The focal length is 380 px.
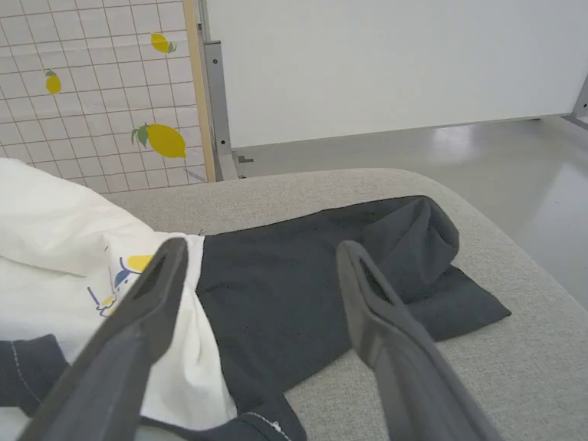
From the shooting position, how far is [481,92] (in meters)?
1.163

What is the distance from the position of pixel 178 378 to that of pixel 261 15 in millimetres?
904

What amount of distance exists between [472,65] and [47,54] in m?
1.077

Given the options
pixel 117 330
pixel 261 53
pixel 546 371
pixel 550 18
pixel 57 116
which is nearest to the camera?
pixel 117 330

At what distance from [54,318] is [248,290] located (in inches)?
5.08

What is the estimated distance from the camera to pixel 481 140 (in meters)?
1.304

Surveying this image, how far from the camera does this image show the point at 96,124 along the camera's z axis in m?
0.771

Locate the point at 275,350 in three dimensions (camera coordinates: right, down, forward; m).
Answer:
(-0.012, 0.083, 0.239)

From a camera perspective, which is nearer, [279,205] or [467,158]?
[279,205]

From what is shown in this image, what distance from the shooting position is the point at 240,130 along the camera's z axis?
1.053 m

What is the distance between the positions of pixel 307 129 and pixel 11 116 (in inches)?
29.12

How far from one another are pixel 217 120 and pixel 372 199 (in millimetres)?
701

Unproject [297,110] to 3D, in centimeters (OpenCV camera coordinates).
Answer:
(0.8, -30.8, 105.7)

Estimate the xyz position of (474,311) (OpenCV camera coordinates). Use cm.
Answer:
(12.6, 6.4, 28.1)

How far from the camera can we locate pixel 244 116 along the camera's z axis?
103.1cm

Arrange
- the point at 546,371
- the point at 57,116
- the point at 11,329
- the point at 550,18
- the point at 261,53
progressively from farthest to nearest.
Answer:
the point at 550,18 → the point at 261,53 → the point at 57,116 → the point at 546,371 → the point at 11,329

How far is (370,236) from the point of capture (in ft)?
1.051

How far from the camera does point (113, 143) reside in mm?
806

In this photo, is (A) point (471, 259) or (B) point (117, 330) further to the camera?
(A) point (471, 259)

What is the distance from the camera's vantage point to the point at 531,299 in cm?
31.2

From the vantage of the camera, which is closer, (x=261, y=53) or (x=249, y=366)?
(x=249, y=366)

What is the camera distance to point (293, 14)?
90.8cm

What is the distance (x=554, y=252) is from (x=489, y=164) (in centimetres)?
38.2
